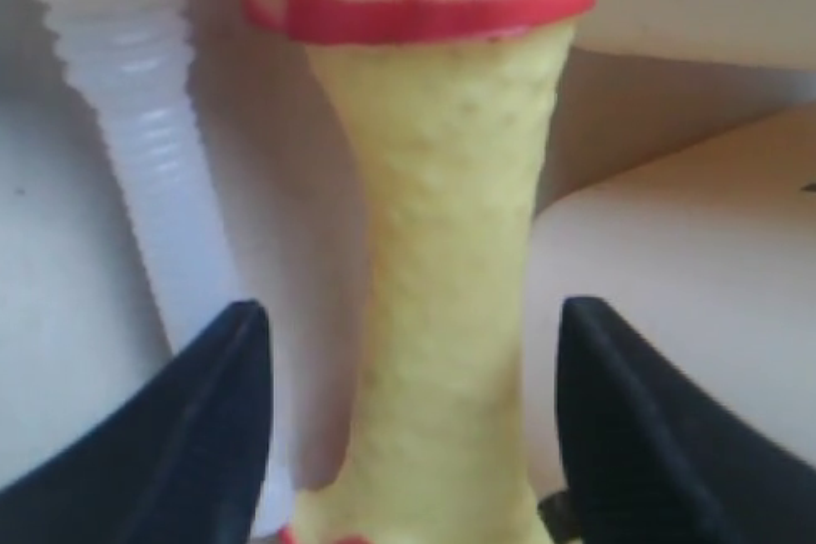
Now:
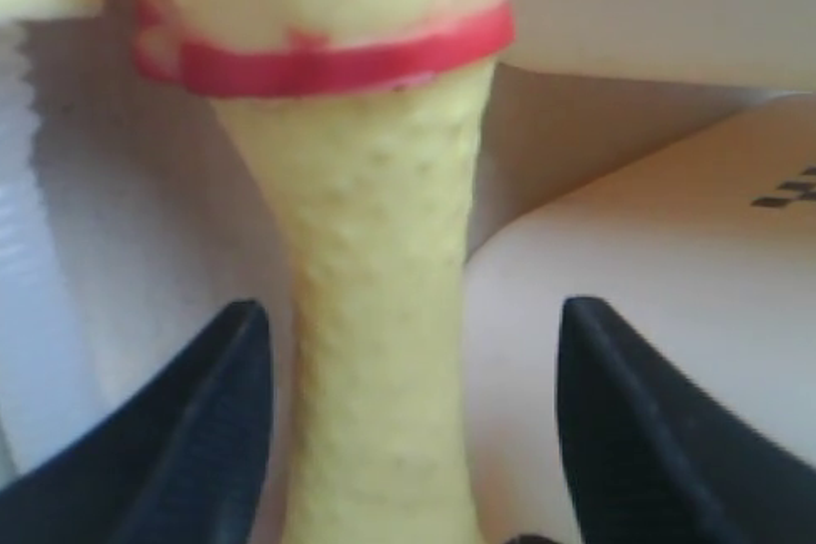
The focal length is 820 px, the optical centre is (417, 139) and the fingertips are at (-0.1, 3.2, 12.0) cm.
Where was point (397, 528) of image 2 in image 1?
[455, 463]
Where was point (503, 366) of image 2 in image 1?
[549, 328]
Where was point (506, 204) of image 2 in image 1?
[561, 180]
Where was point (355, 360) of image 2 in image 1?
[429, 302]
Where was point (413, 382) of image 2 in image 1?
[481, 326]
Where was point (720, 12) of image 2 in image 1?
out of view
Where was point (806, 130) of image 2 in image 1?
out of view
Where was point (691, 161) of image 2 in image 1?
[742, 149]
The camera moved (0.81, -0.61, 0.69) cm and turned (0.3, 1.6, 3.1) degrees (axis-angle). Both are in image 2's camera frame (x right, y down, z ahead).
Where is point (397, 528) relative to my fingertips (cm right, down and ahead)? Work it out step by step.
Match in image 1: (455, 463)
Lens distortion: small
With the camera's turn undone = (455, 463) rotated by (-0.3, -1.6, -3.1) degrees = (450, 466)
Parallax in y = 466 − 528 = -62 px
Pixels from centre = 466 − 139 = 327 px
Depth = (focal length × move down − pixels from centre × move ahead) ÷ parallax = (820 × (-0.61) − 327 × 0.69) ÷ (-62) = (-500.2 − 225.63) ÷ (-62) = -725.83 ÷ (-62) = 11.7 cm
Right of the camera = (x − centre x) × depth ÷ focal length = (397 − 417) × 11.7 ÷ 820 = -0.3 cm
Down from the camera = (y − centre y) × depth ÷ focal length = (528 − 139) × 11.7 ÷ 820 = 5.6 cm
From the fingertips = (right, down, depth) − fingertips = (-0.3, 5.6, 11.7) − (-0.1, 3.2, 12.0) = (-0.2, 2.4, -0.3) cm
Between the fingers? no
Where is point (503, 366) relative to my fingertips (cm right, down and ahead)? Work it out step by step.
Match in image 1: (549, 328)
Lens distortion: small
With the camera's turn undone = (549, 328) rotated by (-0.3, -1.6, -3.1) degrees = (536, 325)
Parallax in y = 325 − 366 = -41 px
Pixels from centre = 325 − 139 = 186 px
Depth = (focal length × move down − pixels from centre × move ahead) ÷ parallax = (820 × (-0.61) − 186 × 0.69) ÷ (-41) = (-500.2 − 128.34) ÷ (-41) = -628.54 ÷ (-41) = 15.3 cm
Right of the camera = (x − centre x) × depth ÷ focal length = (503 − 417) × 15.3 ÷ 820 = 1.6 cm
Down from the camera = (y − centre y) × depth ÷ focal length = (366 − 139) × 15.3 ÷ 820 = 4.2 cm
From the fingertips = (right, down, depth) − fingertips = (1.6, 4.2, 15.3) − (-0.1, 3.2, 12.0) = (1.7, 1.0, 3.3) cm
Between the fingers? no
